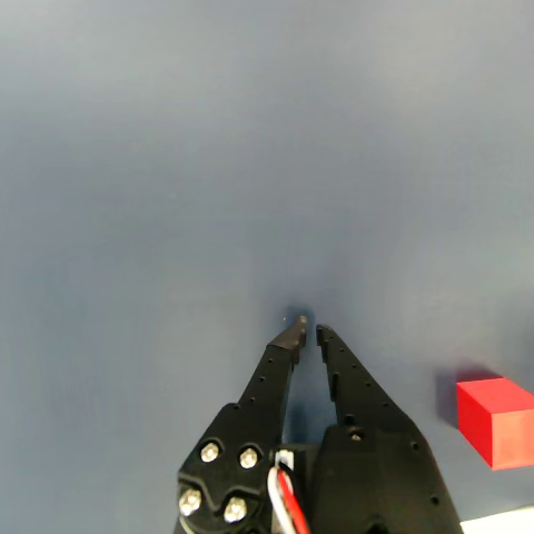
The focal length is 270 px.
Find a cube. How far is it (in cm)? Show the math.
Location: (503, 421)
Edges: (502, 377), (504, 468)
Span in the image = sqrt((504 - 502)^2 + (468 - 377)^2) = 91 px
Actual span: about 4.5 cm
Distance = focal length * actual span / span in the image = 270 * 4.5 / 91 = 13.4 cm
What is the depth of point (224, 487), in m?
0.069
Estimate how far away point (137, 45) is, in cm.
15.0
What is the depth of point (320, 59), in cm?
15.0
